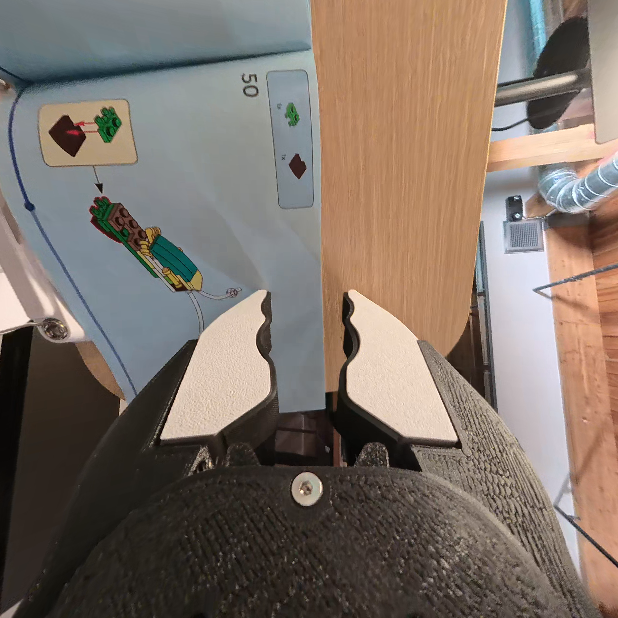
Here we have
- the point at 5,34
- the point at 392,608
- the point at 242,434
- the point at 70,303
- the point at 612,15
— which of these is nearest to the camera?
the point at 392,608

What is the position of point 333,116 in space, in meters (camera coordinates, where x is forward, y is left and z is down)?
(0.122, -0.012, -0.091)

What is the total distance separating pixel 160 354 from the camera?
147 mm

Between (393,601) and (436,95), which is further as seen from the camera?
(436,95)

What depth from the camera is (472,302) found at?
3.412m

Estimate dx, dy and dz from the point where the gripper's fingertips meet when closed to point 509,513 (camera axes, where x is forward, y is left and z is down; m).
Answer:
(-0.094, -0.038, 0.049)

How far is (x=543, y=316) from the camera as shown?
10.001ft

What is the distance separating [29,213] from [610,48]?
0.510 m

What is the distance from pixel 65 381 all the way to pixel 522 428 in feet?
13.420

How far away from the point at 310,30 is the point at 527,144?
2917 millimetres

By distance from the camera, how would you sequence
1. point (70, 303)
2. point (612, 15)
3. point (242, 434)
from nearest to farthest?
point (242, 434) → point (70, 303) → point (612, 15)

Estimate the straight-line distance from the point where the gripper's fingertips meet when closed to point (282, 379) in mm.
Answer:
59

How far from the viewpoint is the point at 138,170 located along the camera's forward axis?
0.108m

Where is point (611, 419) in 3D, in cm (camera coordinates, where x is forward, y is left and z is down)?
(273.3, -318.8, 116.6)

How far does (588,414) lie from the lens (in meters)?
2.796

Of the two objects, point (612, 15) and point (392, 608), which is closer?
point (392, 608)

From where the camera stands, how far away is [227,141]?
0.354ft

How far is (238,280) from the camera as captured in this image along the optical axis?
0.132m

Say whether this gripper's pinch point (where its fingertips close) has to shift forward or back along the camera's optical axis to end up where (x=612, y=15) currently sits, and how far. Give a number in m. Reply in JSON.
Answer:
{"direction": "forward", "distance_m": 0.124}

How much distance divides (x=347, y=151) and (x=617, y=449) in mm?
4380

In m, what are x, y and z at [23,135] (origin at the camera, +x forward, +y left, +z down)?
(0.101, 0.111, -0.068)

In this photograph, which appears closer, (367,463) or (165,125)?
(367,463)

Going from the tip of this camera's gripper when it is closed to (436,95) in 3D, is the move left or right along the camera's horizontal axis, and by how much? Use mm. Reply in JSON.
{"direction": "right", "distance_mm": 60}

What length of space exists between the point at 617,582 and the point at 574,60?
14.856ft

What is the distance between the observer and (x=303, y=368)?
0.160 m

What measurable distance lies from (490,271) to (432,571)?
3.955 metres

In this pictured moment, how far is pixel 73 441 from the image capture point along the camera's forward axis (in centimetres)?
27.8
